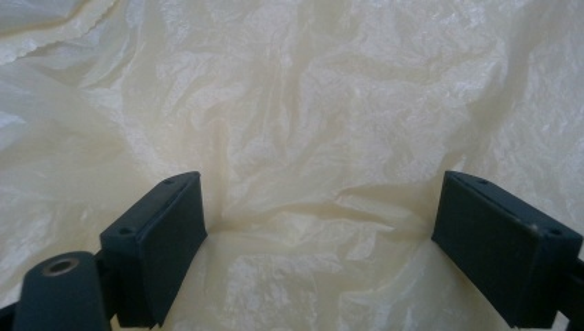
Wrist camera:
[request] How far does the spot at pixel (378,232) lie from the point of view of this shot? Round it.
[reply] 11 cm
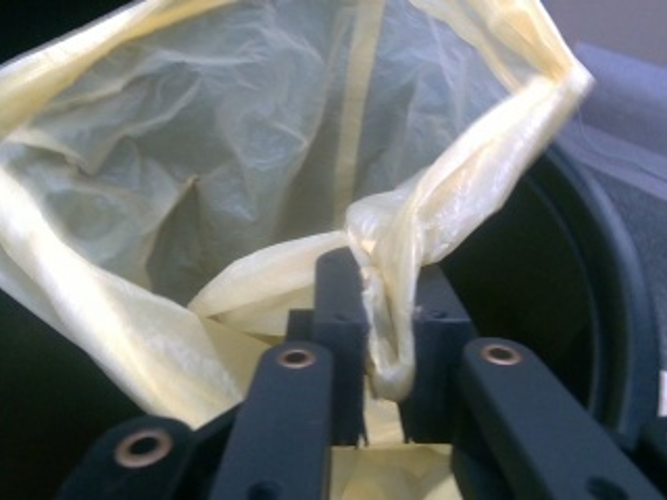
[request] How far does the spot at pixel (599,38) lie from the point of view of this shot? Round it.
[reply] 134 cm
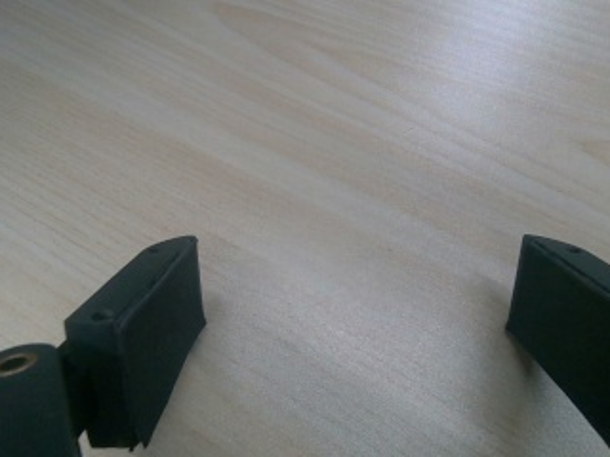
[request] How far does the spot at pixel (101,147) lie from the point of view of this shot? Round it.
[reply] 13 cm
